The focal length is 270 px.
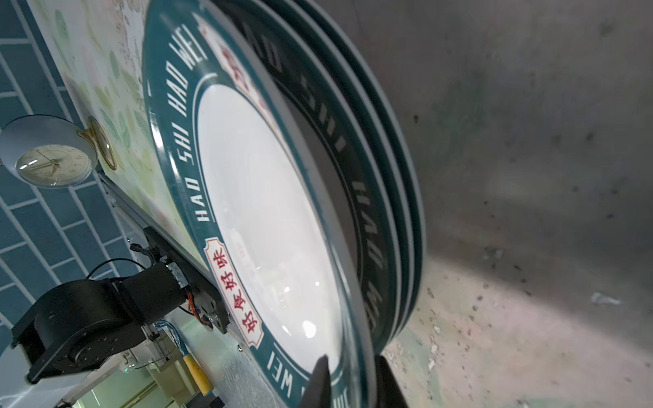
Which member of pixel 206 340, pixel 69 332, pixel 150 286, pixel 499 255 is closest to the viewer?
pixel 499 255

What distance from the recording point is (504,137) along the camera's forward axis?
78 millimetres

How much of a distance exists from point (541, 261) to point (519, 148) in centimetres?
3.5

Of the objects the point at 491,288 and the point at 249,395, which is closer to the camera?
the point at 491,288

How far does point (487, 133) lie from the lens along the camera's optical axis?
3.19 inches

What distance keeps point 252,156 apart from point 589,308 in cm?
13.9

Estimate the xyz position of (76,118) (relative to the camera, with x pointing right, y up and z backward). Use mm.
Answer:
(-427, 137, -506)

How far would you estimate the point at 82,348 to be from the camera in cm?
28.7

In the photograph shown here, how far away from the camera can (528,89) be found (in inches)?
2.78

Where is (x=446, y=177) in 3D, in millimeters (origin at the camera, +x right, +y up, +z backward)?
(43, 9, -95)

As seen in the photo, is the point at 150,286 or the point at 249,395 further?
the point at 249,395

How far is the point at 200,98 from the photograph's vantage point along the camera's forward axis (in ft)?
0.438

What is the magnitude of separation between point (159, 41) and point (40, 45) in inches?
20.22

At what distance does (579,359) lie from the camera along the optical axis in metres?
0.087

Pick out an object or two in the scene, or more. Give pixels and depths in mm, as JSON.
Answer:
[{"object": "top plate", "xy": [263, 212], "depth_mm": 153}]

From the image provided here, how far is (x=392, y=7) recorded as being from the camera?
0.086 meters

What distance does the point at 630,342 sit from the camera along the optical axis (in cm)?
7.5

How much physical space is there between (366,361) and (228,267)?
5.96 inches
